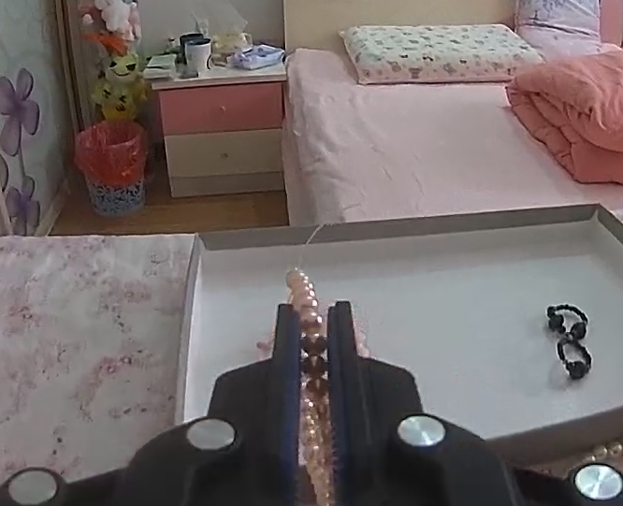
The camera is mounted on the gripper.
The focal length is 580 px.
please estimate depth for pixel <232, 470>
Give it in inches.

3 inches.

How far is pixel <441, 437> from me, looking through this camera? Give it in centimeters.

I'd say 8 centimeters.

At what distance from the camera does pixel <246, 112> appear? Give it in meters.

Its depth is about 1.92 meters.

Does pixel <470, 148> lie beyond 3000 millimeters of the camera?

No

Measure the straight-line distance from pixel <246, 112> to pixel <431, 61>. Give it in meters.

It's about 0.65 meters.

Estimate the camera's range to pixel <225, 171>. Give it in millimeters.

2030 millimeters, roughly.

